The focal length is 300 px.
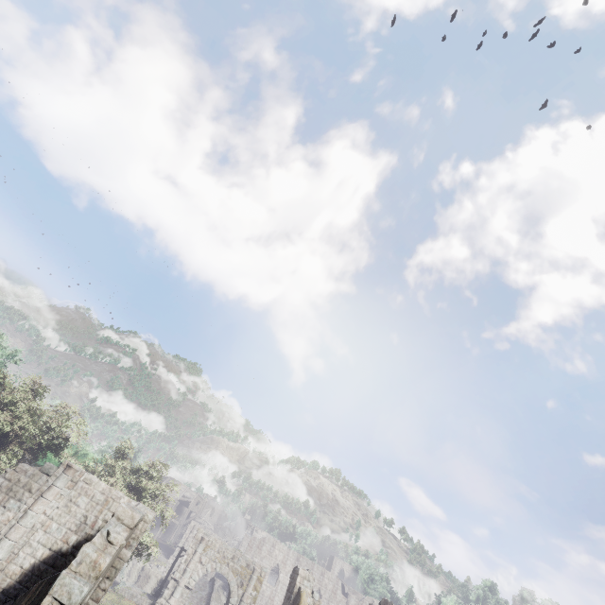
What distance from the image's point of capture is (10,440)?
20078mm

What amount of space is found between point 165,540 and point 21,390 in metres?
55.4

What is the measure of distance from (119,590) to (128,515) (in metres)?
26.2

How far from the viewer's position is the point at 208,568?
1086 inches

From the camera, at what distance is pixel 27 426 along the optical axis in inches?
800

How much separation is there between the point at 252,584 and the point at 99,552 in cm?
2782

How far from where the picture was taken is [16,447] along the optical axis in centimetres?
2019

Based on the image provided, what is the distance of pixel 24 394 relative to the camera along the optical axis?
72.1 feet

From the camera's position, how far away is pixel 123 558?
40.5ft

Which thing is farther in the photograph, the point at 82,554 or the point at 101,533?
the point at 101,533

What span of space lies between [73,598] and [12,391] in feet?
62.0

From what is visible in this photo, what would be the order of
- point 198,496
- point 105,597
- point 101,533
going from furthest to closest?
point 198,496 > point 105,597 > point 101,533

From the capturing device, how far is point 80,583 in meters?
7.04

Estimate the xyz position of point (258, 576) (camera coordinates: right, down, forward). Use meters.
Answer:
(-4.10, 25.54, 28.23)

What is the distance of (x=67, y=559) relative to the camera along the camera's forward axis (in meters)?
15.4

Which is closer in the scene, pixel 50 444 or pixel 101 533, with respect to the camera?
pixel 101 533

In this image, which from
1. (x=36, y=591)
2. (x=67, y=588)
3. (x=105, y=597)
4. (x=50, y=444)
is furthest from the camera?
(x=105, y=597)

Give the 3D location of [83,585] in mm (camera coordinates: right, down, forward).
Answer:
(-5089, 6584, 7035)

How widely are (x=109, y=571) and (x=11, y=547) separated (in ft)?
23.1

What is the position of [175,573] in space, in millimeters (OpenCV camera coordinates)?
(-11329, 24131, 26953)

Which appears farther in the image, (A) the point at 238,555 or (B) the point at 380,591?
(B) the point at 380,591

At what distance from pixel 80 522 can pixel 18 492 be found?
359 centimetres

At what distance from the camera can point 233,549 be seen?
2900 cm
